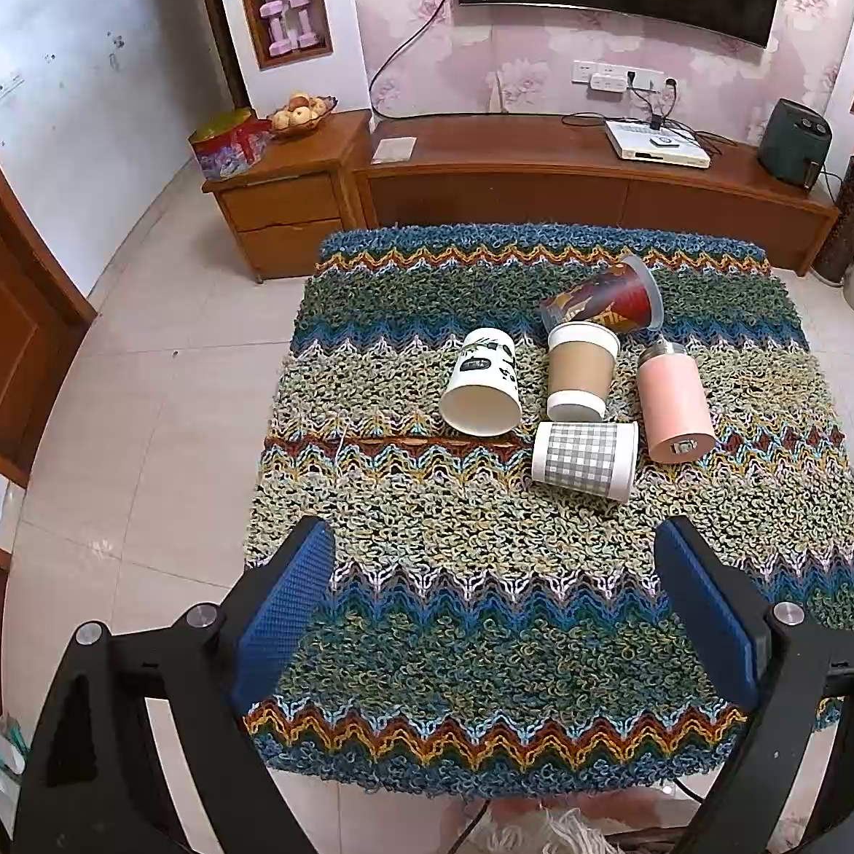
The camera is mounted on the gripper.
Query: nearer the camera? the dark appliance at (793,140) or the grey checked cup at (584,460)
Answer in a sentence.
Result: The nearer to the camera, of the dark appliance at (793,140) and the grey checked cup at (584,460), is the grey checked cup.
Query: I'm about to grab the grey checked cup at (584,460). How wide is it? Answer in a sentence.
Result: The real width of the grey checked cup at (584,460) is roughly 6.0 centimetres.
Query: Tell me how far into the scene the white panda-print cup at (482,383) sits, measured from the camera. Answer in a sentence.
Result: The white panda-print cup at (482,383) sits 37.1 centimetres from the camera.
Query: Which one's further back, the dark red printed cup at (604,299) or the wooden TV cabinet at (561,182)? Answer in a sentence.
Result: Of the dark red printed cup at (604,299) and the wooden TV cabinet at (561,182), the more remote from the camera is the wooden TV cabinet.
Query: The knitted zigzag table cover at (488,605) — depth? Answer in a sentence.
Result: The knitted zigzag table cover at (488,605) has a depth from the camera of 35.1 centimetres.
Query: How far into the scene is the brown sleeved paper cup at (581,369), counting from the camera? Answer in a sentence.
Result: From the viewpoint of this photo, the brown sleeved paper cup at (581,369) is 39.5 centimetres away.
